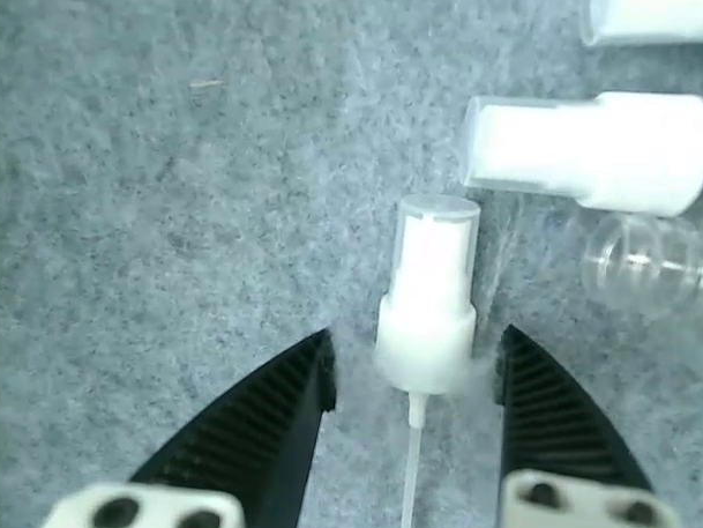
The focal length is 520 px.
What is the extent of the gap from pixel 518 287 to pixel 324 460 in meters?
0.080

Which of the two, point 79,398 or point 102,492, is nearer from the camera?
point 102,492

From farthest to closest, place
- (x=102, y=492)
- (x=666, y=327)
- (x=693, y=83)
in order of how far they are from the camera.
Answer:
(x=666, y=327) > (x=693, y=83) > (x=102, y=492)

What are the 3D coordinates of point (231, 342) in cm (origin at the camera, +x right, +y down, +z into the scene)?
(-3.4, 2.2, 14.6)

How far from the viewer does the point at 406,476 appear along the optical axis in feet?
0.519

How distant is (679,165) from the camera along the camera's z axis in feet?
0.312

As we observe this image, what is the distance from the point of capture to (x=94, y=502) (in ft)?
0.230

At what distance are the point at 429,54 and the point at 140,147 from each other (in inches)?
2.81

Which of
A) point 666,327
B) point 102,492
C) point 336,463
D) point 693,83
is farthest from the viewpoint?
point 336,463

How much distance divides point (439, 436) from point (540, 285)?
2.12 inches

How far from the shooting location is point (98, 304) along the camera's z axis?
0.146 meters

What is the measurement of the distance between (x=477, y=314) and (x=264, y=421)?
0.063 meters

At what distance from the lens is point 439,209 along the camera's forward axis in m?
0.115

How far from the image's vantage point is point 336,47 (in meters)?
0.112

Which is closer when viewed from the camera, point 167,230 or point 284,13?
point 284,13

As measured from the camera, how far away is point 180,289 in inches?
5.56

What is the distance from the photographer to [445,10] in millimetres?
107

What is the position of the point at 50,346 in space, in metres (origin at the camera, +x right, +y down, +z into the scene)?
(-0.089, 0.024, 0.155)

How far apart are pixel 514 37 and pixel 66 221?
11.8 centimetres

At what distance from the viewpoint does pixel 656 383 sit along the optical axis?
13.5 centimetres

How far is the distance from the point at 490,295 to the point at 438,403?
0.120 ft

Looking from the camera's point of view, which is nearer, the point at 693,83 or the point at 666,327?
the point at 693,83

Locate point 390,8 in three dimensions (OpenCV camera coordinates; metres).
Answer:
(0.008, -0.053, 0.108)
